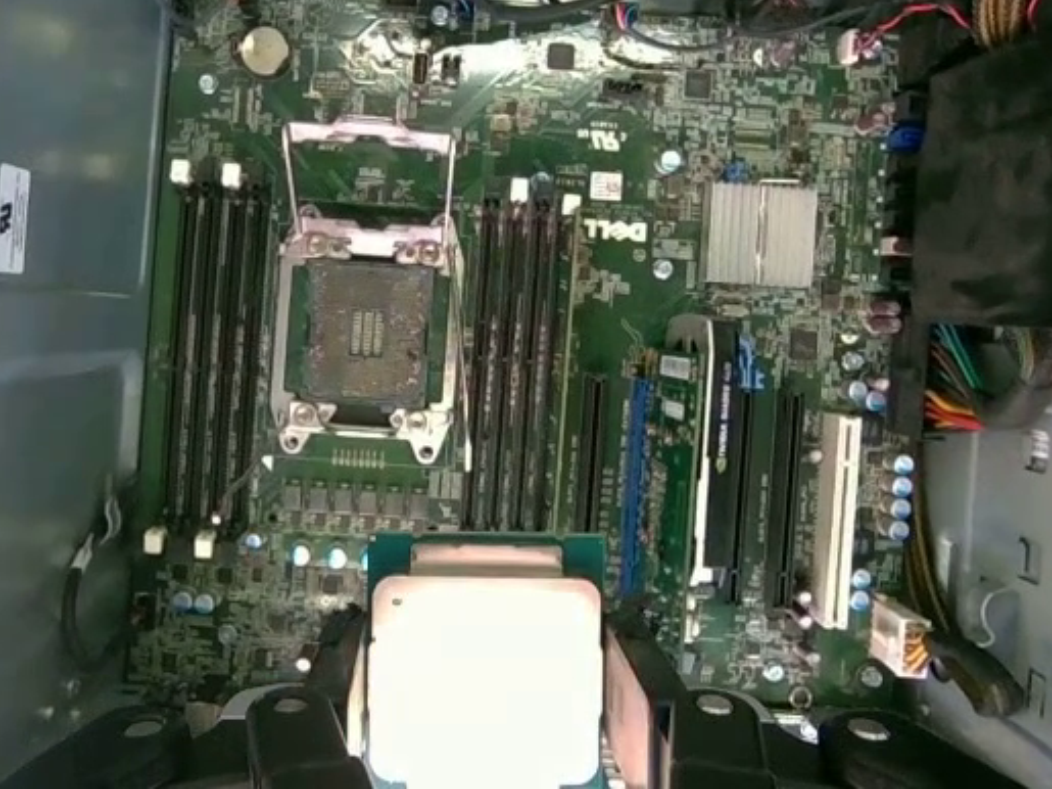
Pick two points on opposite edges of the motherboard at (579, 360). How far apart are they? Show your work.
Actual span ≈ 30.2 cm
Opposite edges: (151, 335), (883, 379)
Span in the image = √((883 − 151)² + (379 − 335)²) = 733 px
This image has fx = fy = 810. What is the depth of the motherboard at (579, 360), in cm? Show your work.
Depth = focal length × actual span ÷ span in the image = 810 × 30.2 ÷ 733 = 33.4 cm
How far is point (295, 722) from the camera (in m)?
0.10
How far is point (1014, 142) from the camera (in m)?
0.26
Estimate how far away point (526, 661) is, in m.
0.15
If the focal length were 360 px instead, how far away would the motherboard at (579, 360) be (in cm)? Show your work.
Depth = focal length × actual span ÷ span in the image = 360 × 30.2 ÷ 733 = 14.8 cm
